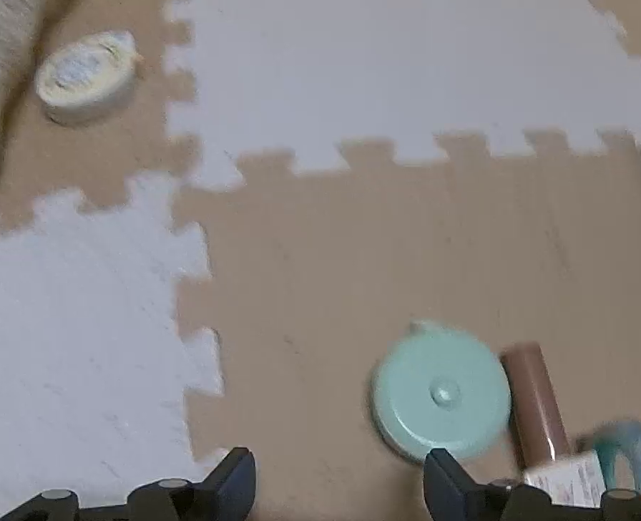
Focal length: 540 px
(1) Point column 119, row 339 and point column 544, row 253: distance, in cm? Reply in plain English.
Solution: Point column 544, row 253 lies at a distance from point column 119, row 339 of about 18.1cm.
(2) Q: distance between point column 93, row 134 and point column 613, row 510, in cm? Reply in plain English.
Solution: distance from point column 93, row 134 to point column 613, row 510 is roughly 25.7cm
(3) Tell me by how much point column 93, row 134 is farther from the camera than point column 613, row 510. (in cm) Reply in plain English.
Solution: The range offset of point column 93, row 134 beyond point column 613, row 510 is 16.4cm.
